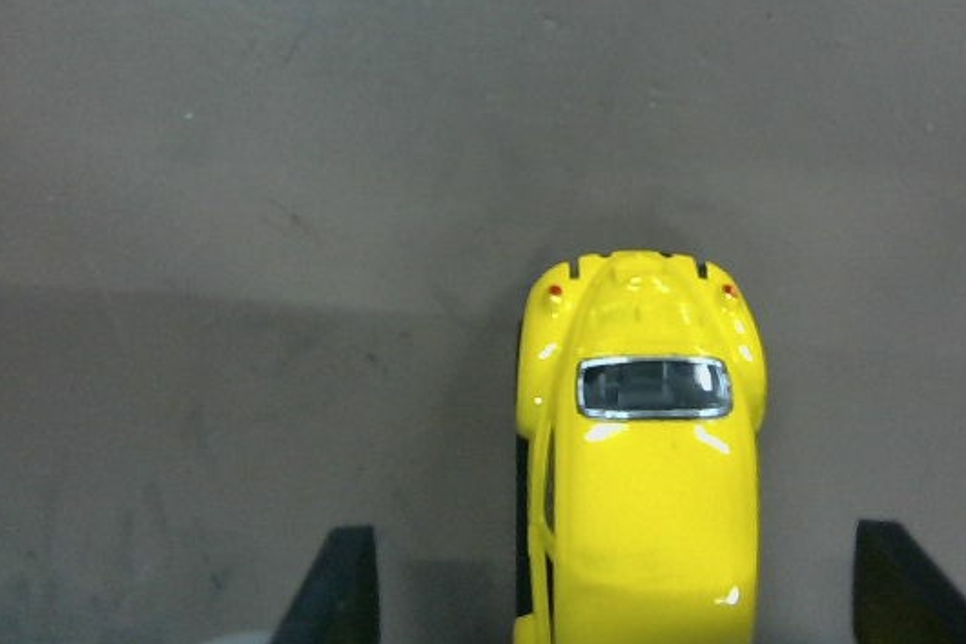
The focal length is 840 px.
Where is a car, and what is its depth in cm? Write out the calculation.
Location: (640, 354)
Opposite edges: (523, 465), (754, 467)
Apparent span = √((754 - 523)² + (467 - 465)²) = 231 px
Real span ≈ 4.2 cm
Depth = focal length × real span / apparent span = 840 × 4.2 / 231 = 15.3 cm
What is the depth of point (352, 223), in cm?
17.1
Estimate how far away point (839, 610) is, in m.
0.134
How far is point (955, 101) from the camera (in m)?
0.173
